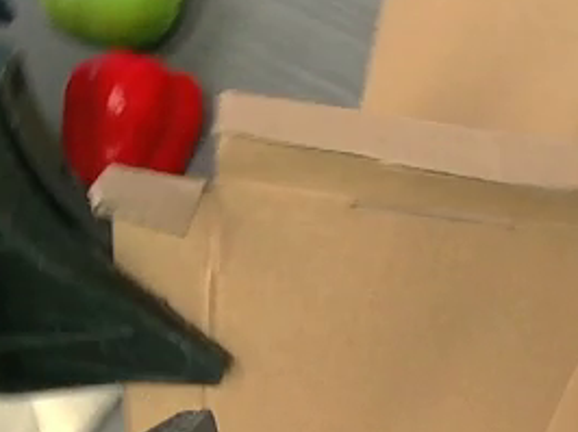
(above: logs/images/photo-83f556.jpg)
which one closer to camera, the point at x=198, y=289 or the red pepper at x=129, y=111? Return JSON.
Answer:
{"estimate": "point at x=198, y=289"}
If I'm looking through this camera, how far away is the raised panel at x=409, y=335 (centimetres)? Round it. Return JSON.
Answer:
{"estimate_cm": 29}
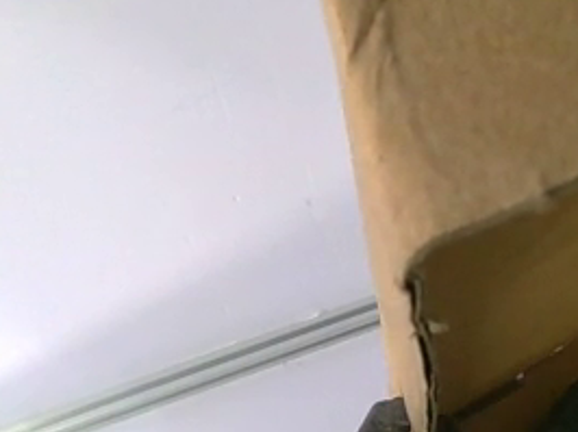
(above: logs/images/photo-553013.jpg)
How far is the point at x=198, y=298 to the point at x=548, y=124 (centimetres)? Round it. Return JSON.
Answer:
{"estimate_cm": 82}
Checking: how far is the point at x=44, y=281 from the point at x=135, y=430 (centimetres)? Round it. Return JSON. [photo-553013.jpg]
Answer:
{"estimate_cm": 25}
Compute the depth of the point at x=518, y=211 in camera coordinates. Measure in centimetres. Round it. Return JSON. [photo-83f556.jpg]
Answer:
{"estimate_cm": 25}
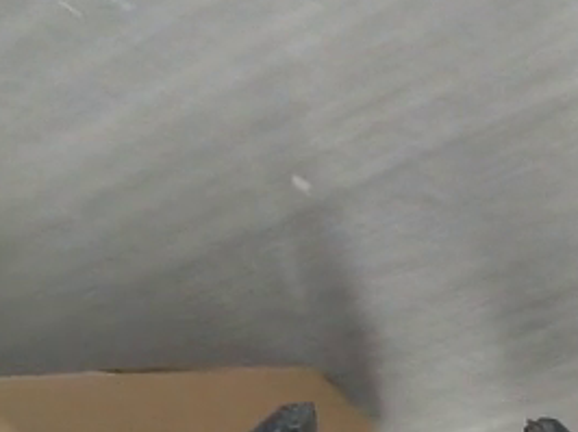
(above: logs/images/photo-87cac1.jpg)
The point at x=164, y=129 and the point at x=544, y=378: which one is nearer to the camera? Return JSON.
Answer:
{"estimate": "point at x=544, y=378"}
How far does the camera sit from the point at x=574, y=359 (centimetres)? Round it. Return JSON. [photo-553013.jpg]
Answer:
{"estimate_cm": 23}
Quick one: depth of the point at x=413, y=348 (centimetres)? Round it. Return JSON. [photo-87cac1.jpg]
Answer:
{"estimate_cm": 25}
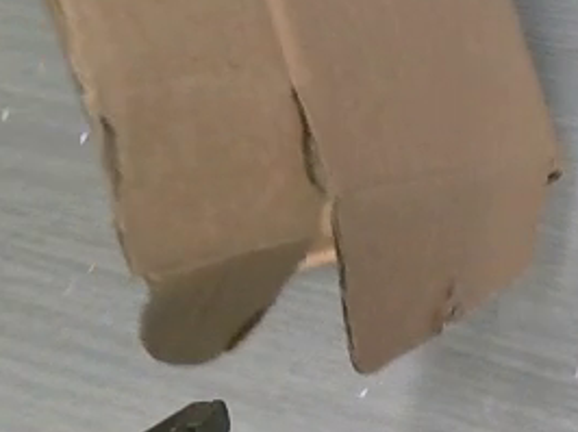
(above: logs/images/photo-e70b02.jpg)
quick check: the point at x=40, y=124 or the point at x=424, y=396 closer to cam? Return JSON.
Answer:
{"estimate": "point at x=424, y=396"}
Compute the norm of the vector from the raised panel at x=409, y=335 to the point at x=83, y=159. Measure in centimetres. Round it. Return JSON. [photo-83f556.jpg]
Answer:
{"estimate_cm": 32}
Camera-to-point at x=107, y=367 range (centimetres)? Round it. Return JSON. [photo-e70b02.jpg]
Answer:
{"estimate_cm": 34}
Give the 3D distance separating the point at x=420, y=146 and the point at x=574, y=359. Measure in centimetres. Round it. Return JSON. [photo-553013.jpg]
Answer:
{"estimate_cm": 14}
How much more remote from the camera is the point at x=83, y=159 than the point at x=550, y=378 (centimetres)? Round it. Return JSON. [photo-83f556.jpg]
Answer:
{"estimate_cm": 25}
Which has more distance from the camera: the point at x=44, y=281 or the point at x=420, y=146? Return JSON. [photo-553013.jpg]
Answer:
{"estimate": "point at x=44, y=281"}
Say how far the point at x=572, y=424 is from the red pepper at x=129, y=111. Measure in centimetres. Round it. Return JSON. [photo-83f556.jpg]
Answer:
{"estimate_cm": 34}
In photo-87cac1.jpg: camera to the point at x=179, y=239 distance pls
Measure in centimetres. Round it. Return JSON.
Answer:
{"estimate_cm": 30}
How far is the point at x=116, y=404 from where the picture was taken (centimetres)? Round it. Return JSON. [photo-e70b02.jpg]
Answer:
{"estimate_cm": 33}
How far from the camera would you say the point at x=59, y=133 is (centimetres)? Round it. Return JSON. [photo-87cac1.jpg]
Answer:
{"estimate_cm": 32}
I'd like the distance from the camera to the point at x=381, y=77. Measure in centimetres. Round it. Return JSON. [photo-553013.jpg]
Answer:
{"estimate_cm": 11}
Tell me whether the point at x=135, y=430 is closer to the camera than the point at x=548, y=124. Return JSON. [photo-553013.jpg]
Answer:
{"estimate": false}
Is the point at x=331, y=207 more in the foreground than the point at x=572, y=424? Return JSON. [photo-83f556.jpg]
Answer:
{"estimate": true}
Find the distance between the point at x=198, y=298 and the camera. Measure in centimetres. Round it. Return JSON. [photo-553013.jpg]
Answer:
{"estimate_cm": 91}
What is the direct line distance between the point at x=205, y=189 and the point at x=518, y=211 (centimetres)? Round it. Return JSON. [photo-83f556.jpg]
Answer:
{"estimate_cm": 9}
